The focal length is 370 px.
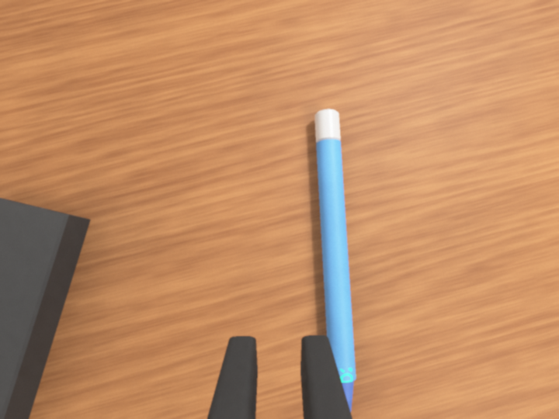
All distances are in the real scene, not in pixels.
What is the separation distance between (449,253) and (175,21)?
0.178 meters

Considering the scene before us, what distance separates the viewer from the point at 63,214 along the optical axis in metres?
0.151

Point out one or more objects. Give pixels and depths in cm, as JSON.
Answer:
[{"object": "marker", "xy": [335, 247], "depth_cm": 16.2}]

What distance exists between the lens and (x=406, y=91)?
0.606 feet

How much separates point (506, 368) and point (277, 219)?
0.413 feet

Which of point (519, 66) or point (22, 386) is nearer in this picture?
point (22, 386)

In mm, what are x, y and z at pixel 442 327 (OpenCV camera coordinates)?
(76, 55, 170)

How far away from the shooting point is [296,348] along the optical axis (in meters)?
0.167

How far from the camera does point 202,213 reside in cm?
17.4

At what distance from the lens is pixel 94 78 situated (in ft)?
0.592

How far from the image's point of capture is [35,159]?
174 mm

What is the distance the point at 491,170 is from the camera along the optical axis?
0.181 metres

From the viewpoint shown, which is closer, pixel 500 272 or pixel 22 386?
pixel 22 386

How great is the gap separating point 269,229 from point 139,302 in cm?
6.8

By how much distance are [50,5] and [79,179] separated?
0.302 ft

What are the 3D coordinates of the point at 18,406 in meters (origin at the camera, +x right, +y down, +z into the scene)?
(-0.106, 0.080, 0.149)

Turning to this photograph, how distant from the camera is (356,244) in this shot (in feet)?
0.570
